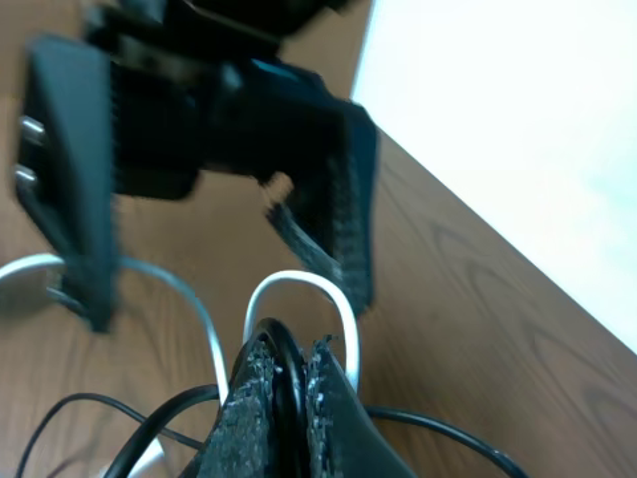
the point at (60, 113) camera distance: 110 millimeters
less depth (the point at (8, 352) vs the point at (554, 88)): The point at (8, 352)
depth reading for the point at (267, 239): 584 millimeters
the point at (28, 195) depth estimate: 134 millimeters
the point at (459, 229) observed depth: 691 millimeters
